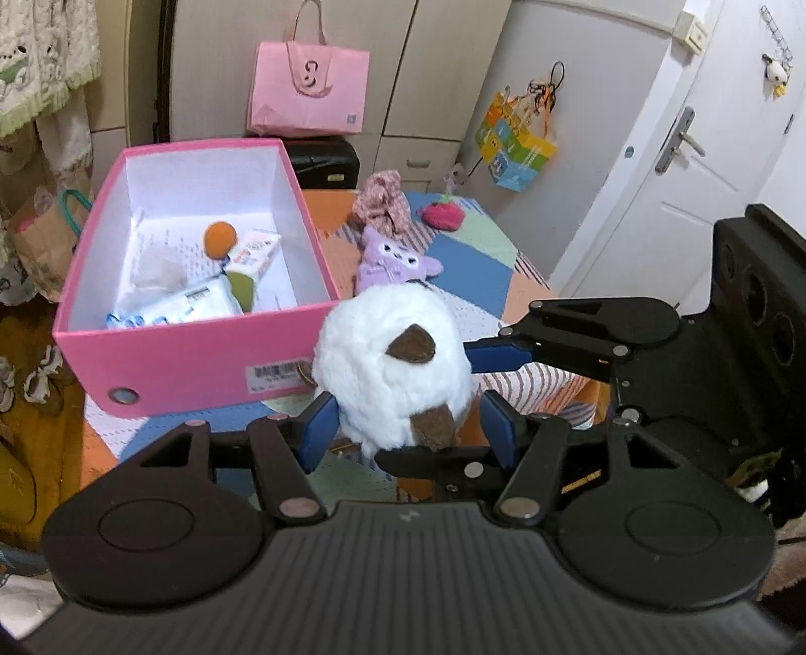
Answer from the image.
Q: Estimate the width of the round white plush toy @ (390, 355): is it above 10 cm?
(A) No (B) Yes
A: A
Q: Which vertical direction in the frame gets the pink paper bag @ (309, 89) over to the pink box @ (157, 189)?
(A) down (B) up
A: A
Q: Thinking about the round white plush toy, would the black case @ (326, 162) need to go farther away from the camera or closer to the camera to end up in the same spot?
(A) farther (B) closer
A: B
